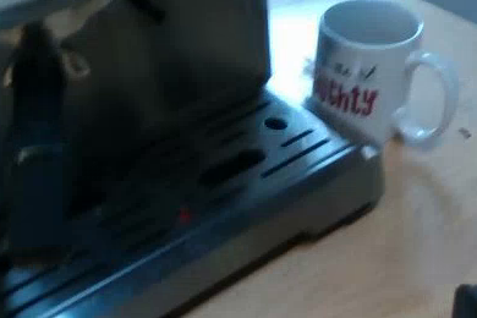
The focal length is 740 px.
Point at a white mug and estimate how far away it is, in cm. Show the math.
Position in the image: (369, 55)
Opposite edges: (314, 72), (455, 72)
Span in the image = 455 - 314 = 141 px
Physical span ≈ 10.7 cm
Distance from the camera = focal length · physical span / span in the image = 740 · 10.7 / 141 = 56.2 cm
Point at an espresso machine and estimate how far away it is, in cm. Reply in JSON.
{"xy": [62, 147], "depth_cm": 30.1}
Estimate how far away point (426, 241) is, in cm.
53.4
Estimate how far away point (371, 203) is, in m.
0.55
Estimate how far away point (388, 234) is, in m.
0.54
